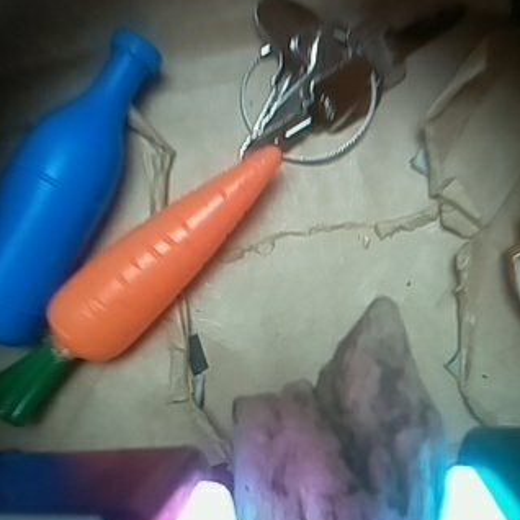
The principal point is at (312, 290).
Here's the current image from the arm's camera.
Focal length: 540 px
Input: Where is the orange carrot located with respect to the camera? Answer as x, y, z in centimetres, with axes x right, y up, z forward.
Output: [-5.8, 0.3, 17.4]
Input: Tell me the coordinates of the blue bottle in the camera's frame of reference, where the axes are x right, y up, z forward, in centimetres.
Output: [-8.4, 2.6, 16.7]
